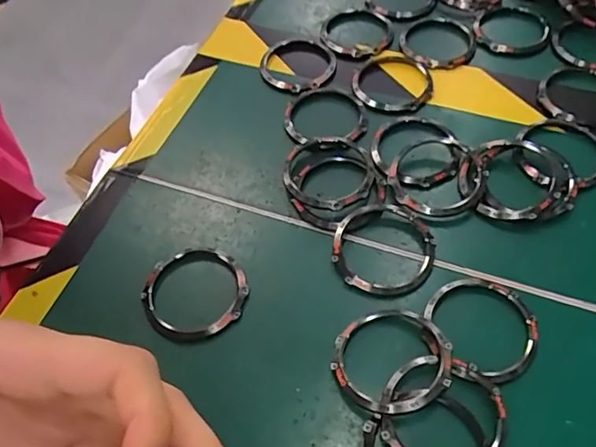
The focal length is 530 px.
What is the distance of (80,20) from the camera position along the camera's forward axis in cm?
187.2

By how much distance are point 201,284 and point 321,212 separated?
69mm

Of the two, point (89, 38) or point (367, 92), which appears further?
point (89, 38)

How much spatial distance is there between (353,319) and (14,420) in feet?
0.451

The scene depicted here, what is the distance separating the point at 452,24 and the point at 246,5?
140 mm

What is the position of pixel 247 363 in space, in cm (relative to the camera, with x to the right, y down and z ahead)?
(-2.2, 6.1, 22.9)

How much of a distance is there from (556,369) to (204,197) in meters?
0.184

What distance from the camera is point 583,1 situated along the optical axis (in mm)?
337

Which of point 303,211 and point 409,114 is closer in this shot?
point 303,211

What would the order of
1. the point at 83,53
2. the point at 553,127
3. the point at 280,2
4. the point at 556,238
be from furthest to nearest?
the point at 83,53 > the point at 280,2 > the point at 553,127 > the point at 556,238

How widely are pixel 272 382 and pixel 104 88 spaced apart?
175.5cm

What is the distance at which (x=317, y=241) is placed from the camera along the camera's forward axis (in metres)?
0.265

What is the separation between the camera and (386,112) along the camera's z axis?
1.011 feet

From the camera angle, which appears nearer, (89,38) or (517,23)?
(517,23)

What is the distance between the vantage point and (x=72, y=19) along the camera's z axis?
1.859m

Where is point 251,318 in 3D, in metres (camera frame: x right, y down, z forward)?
(-0.021, 0.043, 0.243)

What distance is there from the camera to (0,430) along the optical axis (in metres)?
0.190

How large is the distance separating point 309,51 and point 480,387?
0.758ft

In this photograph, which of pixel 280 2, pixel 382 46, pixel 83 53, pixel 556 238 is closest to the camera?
pixel 556 238

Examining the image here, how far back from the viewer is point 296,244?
265 millimetres

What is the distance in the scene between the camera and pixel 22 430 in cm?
19.2

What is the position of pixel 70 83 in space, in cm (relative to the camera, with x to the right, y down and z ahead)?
(-75.6, -46.4, 176.5)

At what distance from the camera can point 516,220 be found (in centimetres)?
25.8
